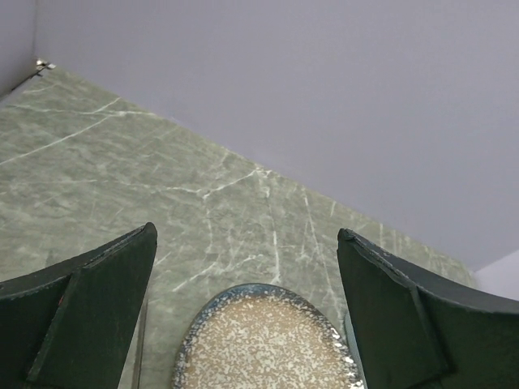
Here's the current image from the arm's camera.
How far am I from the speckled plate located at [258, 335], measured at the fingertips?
roughly 0.325 m
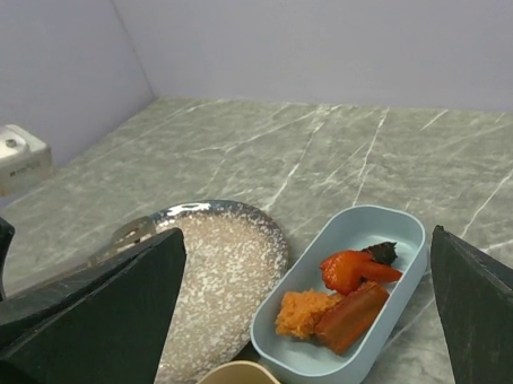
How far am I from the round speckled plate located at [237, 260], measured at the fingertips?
roughly 0.358 m
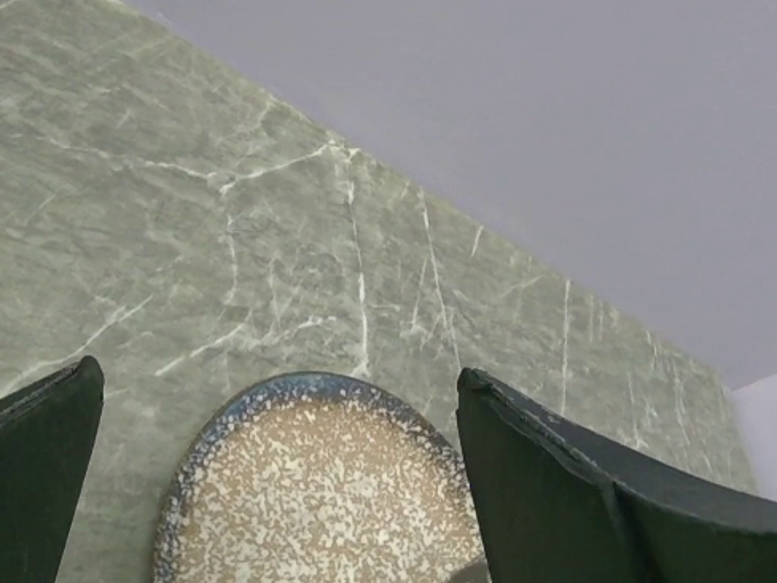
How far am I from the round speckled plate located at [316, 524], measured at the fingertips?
roughly 0.273 m
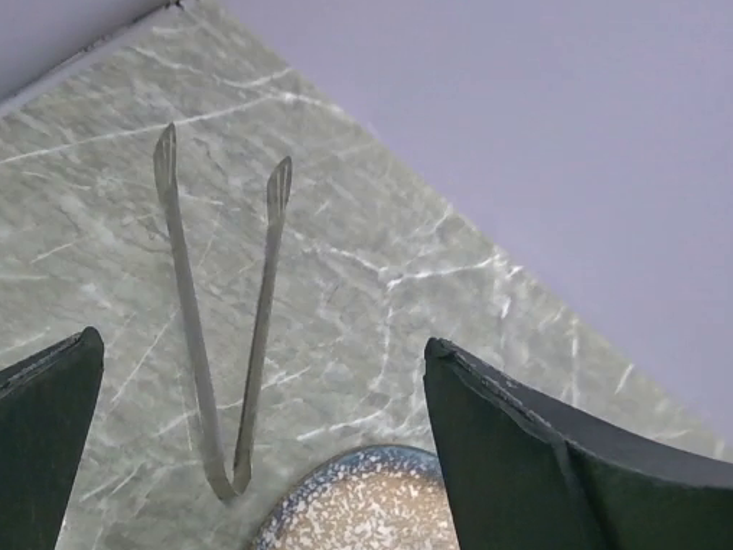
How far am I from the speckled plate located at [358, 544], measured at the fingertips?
roughly 0.283 m
